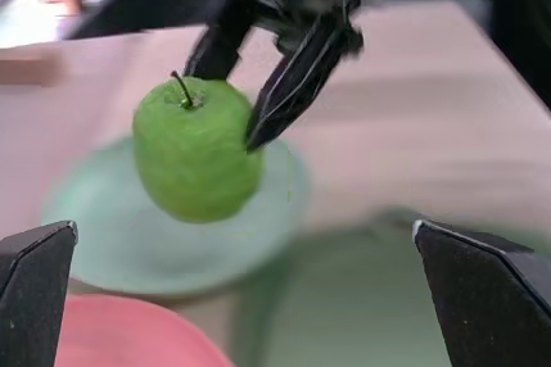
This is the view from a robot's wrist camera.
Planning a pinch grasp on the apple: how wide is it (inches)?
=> About 2.3 inches across.
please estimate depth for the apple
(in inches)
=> It's roughly 9.8 inches from the lens.
